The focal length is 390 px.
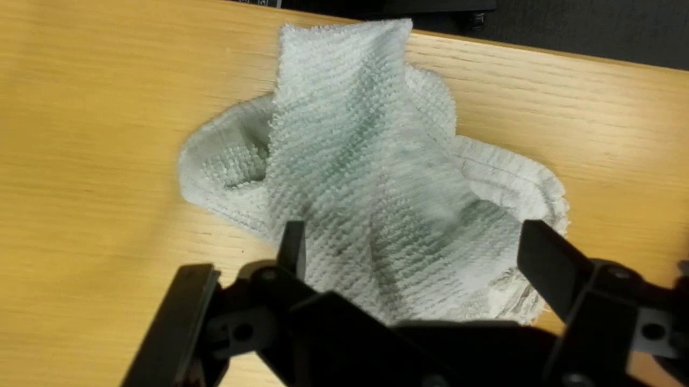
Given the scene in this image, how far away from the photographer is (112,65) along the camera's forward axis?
0.827ft

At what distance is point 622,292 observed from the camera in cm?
10.7

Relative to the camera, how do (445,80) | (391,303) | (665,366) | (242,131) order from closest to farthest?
(665,366), (391,303), (242,131), (445,80)

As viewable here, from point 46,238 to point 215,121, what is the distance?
14.5cm

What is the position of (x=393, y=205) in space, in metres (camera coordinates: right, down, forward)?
(0.024, 0.005, 0.203)

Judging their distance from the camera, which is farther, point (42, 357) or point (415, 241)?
point (42, 357)

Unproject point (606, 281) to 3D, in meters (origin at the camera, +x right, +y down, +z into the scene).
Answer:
(0.074, 0.025, 0.112)

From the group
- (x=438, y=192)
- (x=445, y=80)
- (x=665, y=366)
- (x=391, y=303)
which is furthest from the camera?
(x=445, y=80)

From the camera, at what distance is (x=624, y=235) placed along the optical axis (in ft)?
0.97

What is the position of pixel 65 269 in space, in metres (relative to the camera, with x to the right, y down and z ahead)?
(-0.195, 0.052, 0.276)

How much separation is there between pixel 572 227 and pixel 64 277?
36.7cm

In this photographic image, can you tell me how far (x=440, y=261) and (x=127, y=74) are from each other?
22.5 centimetres

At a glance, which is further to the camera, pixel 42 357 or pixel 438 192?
pixel 42 357

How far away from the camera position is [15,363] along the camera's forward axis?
0.29m

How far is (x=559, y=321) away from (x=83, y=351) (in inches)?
14.10

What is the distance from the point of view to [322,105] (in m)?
0.21

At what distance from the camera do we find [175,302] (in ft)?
0.33

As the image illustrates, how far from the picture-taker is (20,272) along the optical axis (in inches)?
10.82

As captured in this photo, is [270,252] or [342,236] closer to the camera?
[342,236]

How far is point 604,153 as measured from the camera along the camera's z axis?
28.3 cm

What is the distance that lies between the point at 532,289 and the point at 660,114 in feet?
0.50

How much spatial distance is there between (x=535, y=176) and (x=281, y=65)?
18.7 centimetres

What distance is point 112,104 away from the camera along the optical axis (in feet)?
0.84
